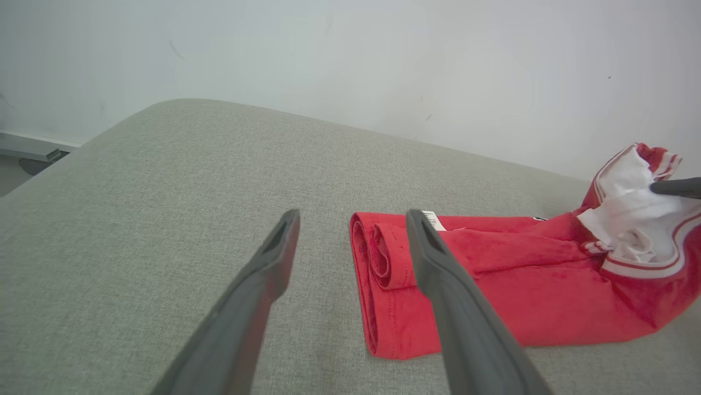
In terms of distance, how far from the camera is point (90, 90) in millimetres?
591

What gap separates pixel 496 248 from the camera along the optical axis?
229 millimetres

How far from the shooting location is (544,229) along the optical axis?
270 millimetres

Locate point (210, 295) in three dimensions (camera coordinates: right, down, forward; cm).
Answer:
(-9.2, 7.1, 17.8)

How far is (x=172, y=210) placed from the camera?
0.734 ft

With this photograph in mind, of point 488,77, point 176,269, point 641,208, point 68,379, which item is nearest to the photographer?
point 68,379

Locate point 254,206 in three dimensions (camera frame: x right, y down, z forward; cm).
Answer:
(-8.5, 1.4, 24.4)

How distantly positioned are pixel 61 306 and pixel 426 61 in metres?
0.64

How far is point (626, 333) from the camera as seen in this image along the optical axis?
212mm

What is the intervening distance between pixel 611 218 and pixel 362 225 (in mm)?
246

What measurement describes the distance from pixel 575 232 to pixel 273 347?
310 mm

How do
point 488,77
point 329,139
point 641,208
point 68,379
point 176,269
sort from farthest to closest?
point 488,77
point 329,139
point 641,208
point 176,269
point 68,379

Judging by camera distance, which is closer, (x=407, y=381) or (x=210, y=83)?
(x=407, y=381)

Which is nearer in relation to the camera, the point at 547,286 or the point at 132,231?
the point at 132,231

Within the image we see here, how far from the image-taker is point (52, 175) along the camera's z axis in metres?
0.24

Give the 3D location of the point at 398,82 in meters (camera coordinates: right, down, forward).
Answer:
(0.114, -0.243, 0.592)

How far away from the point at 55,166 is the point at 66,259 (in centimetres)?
14.3

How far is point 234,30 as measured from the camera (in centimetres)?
53.2

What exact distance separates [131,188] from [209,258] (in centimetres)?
11.5

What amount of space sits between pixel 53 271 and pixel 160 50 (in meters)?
0.56

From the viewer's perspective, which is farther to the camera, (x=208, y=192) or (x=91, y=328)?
(x=208, y=192)

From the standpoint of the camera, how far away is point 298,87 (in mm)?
596

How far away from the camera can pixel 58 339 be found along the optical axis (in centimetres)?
14.2
